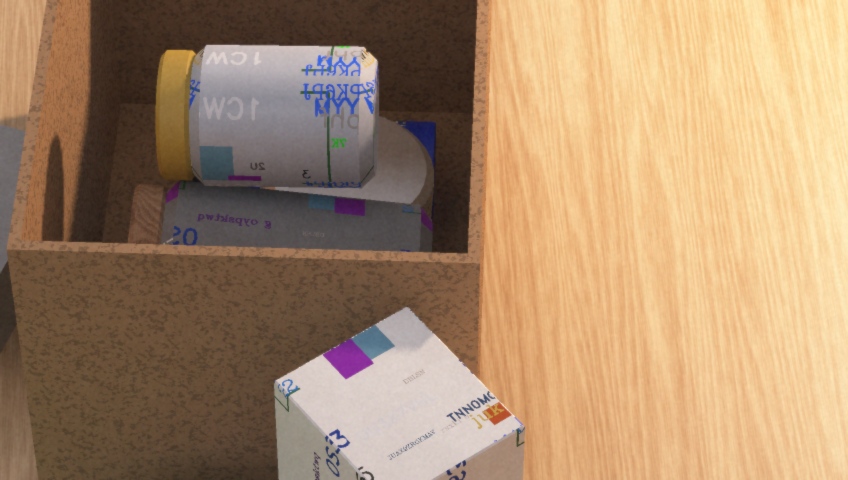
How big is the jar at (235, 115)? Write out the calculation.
Physical span ≈ 9.9 cm
Endpoints: (156, 114), (378, 117)
Apparent span = √((378 − 156)² + (117 − 114)²) = 222 px
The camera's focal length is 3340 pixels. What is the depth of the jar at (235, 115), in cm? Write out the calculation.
Depth = focal length × physical span / apparent span = 3340 × 9.9 / 222 = 148.9 cm
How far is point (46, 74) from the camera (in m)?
1.480
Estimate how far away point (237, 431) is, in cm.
149.9
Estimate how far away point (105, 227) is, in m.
1.711
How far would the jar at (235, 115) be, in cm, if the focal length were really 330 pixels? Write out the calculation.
Depth = focal length × physical span / apparent span = 330 × 9.9 / 222 = 14.7 cm
